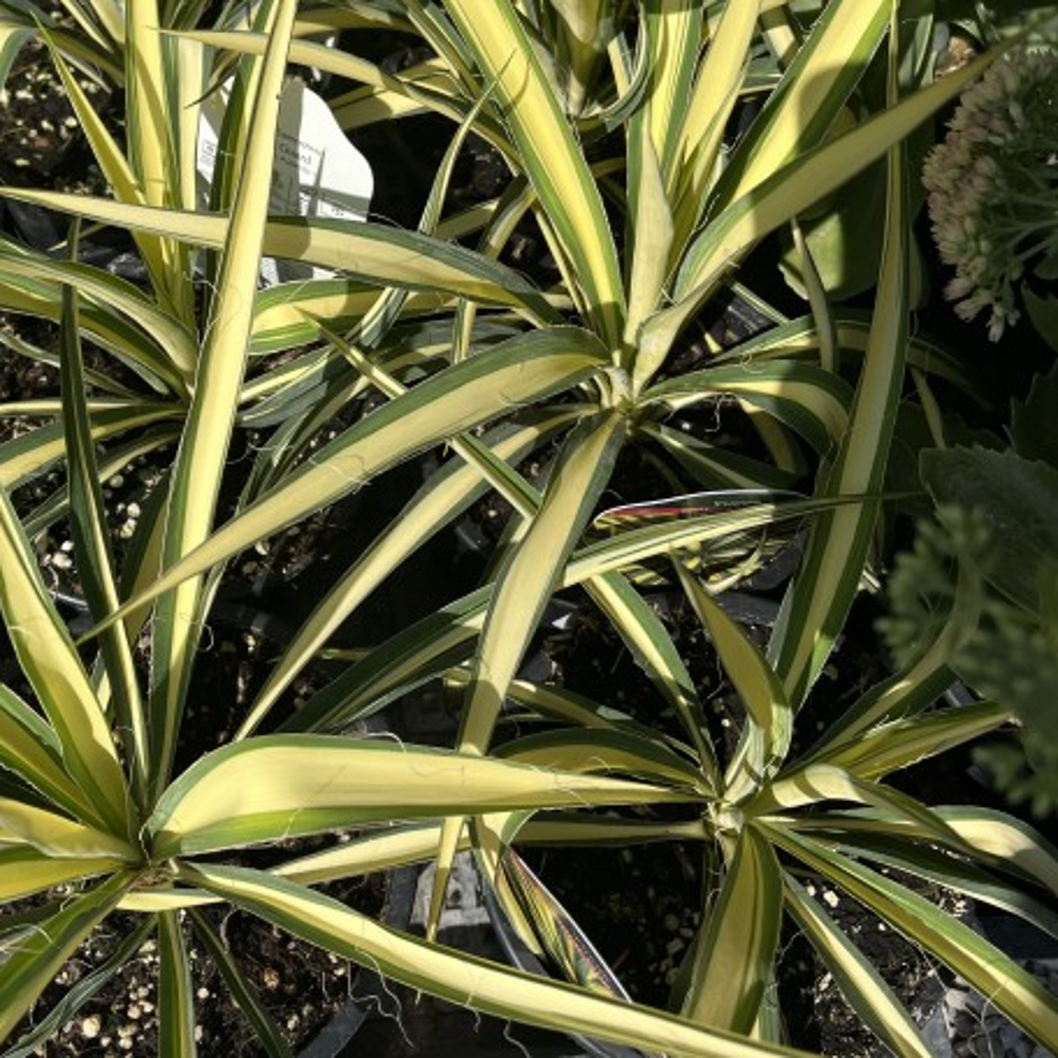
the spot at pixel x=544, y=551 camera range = 77.6 centimetres.
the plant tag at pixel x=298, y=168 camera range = 93.3 centimetres.
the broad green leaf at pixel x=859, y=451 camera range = 82.4 centimetres.
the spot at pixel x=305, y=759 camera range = 71.4 centimetres.
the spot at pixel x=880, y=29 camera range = 88.7 centimetres.
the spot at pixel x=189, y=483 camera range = 79.0 centimetres.
